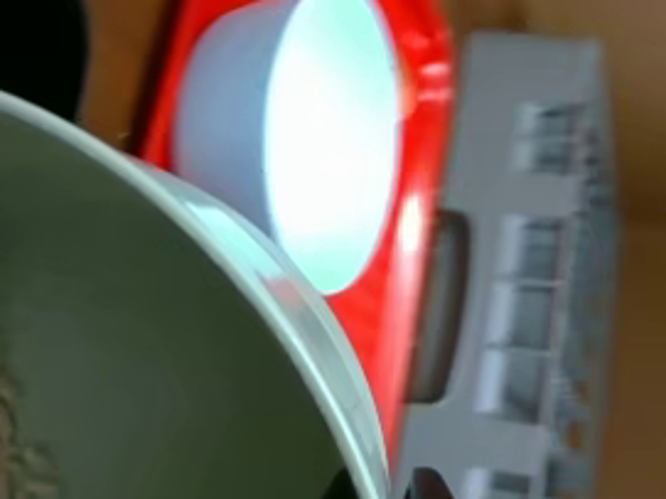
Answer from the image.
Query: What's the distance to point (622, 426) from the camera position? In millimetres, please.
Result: 1052mm
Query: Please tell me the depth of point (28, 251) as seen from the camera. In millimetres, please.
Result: 133mm
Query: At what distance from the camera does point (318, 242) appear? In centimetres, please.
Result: 33.7cm
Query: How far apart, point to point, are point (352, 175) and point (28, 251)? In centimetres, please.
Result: 23.3cm
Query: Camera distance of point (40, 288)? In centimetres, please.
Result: 13.5cm
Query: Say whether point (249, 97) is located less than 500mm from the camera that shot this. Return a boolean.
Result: true
